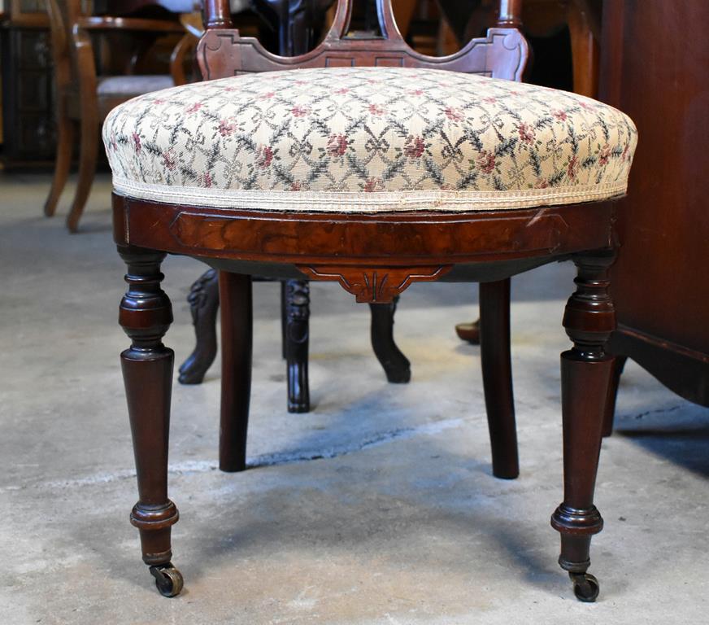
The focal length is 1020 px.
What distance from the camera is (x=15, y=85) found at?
5.91m

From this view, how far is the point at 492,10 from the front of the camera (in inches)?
72.5

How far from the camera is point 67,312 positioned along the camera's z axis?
2.27m

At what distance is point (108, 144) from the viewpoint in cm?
95

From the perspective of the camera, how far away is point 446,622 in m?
0.94

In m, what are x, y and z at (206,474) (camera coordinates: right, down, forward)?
(-0.19, 0.21, 1.32)

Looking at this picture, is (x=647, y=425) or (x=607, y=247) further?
(x=647, y=425)

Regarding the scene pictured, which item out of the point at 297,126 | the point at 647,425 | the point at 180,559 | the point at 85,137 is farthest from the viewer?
the point at 85,137

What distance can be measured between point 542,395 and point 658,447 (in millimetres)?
279

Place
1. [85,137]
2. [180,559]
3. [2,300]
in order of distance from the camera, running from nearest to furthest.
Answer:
[180,559], [2,300], [85,137]

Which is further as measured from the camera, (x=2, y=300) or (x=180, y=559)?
(x=2, y=300)

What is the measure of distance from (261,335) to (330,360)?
0.23m

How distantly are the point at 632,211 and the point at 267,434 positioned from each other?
60 centimetres

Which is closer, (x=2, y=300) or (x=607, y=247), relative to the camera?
(x=607, y=247)

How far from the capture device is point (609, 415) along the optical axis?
1.47 m

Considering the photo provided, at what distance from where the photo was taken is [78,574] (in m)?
1.03

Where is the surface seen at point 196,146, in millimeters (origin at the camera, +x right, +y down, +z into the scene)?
(-131, -137, 844)

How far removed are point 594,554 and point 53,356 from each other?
116 cm

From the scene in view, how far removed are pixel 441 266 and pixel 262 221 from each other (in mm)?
154

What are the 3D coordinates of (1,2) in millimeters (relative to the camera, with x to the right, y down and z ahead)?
(-2271, -1994, 6574)

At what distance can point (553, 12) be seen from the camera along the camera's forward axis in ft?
6.24

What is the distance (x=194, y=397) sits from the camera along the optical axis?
1676 mm

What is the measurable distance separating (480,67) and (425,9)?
158 inches
